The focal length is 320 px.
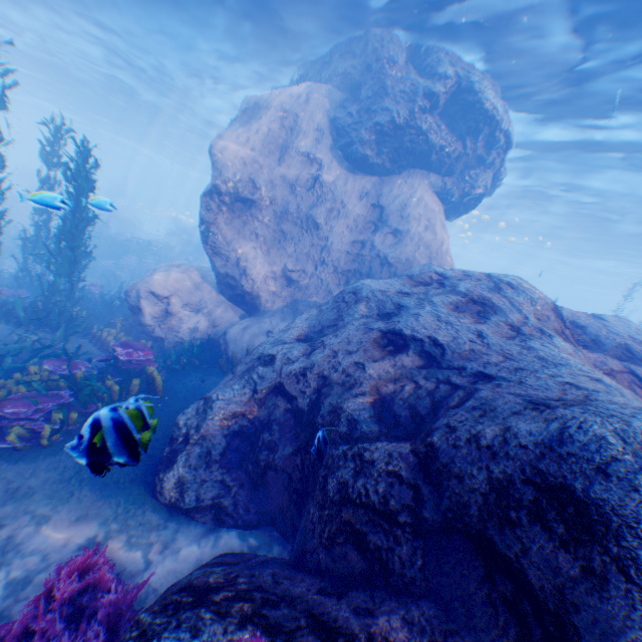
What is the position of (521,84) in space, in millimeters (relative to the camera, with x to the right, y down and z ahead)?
(7321, -8642, 11742)

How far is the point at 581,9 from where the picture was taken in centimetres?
834

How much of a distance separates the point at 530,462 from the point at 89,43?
27734mm

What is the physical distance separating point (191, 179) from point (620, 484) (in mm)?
80414

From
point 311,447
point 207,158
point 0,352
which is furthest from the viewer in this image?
point 207,158

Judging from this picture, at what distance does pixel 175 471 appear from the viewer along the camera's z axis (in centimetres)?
481

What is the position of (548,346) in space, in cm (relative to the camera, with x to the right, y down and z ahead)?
(356, 40, 504)

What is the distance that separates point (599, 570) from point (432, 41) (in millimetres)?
14283

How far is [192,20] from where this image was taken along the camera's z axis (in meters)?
13.5

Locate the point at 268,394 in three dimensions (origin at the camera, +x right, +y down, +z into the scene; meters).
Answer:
(-0.96, 1.34, 5.85)

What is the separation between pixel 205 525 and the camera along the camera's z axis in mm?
4488

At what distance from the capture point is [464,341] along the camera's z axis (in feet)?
18.1

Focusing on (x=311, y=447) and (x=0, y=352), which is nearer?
(x=311, y=447)

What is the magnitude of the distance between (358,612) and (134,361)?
6.65 meters

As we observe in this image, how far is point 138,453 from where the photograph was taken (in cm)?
276

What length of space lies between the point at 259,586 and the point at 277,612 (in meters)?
0.36

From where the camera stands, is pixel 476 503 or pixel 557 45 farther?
pixel 557 45

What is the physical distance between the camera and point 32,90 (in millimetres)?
32938

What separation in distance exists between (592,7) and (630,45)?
1886 mm

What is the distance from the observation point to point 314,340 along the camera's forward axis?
22.6 feet

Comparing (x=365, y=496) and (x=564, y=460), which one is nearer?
(x=564, y=460)

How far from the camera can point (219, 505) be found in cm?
469

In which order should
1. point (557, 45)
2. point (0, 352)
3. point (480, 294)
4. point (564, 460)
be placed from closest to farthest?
point (564, 460) < point (480, 294) < point (0, 352) < point (557, 45)
